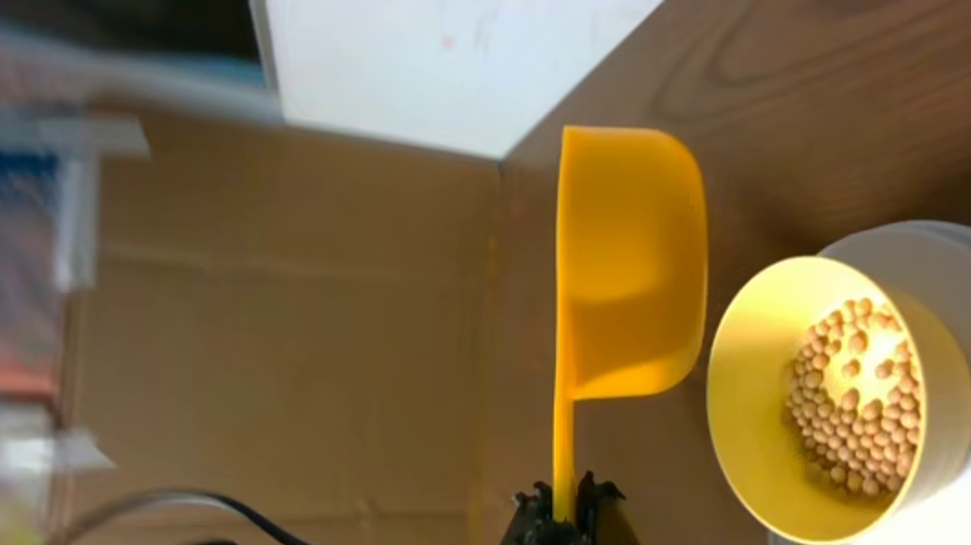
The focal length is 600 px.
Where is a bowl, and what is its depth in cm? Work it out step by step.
Position in the image: (805, 286)
Edge pixels: (719, 459), (943, 325)
Span in pixels = √((943 − 719)² + (459 − 325)²) = 261 px
Actual span ≈ 11.5 cm
Distance = focal length × actual span / span in pixels = 600 × 11.5 / 261 = 26.4 cm
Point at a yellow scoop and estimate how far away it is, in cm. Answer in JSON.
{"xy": [631, 213], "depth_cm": 10.9}
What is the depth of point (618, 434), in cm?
56.2
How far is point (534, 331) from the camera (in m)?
0.800
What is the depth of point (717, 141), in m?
0.448
